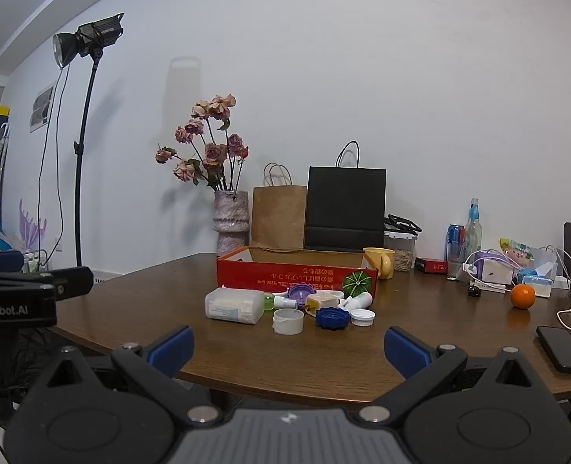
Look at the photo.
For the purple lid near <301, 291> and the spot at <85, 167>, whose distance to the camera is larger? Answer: I'd go with the spot at <85, 167>.
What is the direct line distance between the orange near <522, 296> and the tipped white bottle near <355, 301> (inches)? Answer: The distance is about 16.0 in.
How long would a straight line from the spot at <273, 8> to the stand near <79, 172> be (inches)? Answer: That's roughly 42.9 in.
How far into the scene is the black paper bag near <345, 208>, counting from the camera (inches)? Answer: Depth: 36.5 in.
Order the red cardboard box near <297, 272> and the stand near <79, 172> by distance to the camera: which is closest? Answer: The nearer one is the red cardboard box.
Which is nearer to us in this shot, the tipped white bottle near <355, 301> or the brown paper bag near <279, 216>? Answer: The tipped white bottle, by the look of it.
